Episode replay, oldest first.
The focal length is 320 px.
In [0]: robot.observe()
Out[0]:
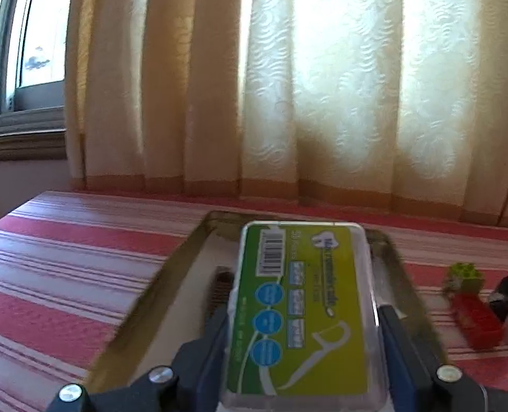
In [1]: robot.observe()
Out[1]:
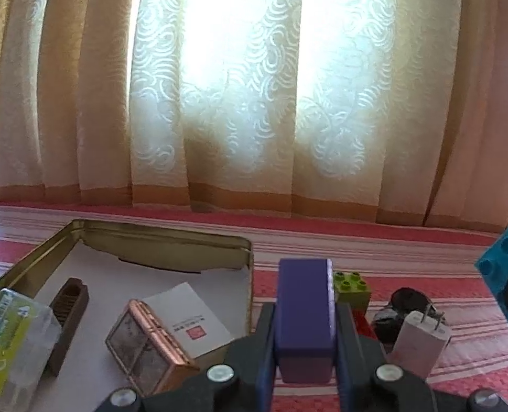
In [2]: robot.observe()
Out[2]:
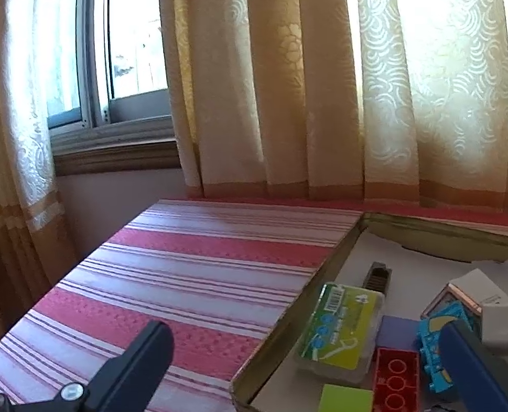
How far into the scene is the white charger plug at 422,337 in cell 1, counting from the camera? 191 mm, roughly.
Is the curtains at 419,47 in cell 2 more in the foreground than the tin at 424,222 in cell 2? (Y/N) N
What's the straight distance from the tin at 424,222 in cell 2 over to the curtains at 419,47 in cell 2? Approximately 286 mm.
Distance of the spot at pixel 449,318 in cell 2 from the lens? It's 185 mm away.
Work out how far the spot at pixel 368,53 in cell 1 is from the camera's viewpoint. Estimated at 409 mm.
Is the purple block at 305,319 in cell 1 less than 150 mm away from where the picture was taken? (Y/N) Y
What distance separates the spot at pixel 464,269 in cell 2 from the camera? Around 301 mm.
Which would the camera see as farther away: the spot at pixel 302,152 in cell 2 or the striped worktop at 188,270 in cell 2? Probably the spot at pixel 302,152 in cell 2.
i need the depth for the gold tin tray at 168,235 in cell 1 The gold tin tray at 168,235 in cell 1 sits about 307 mm away.
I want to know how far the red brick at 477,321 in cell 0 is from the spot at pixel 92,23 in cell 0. Estimated: 671 mm.
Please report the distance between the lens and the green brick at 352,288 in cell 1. 259 mm from the camera.
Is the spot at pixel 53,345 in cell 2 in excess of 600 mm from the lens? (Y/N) N
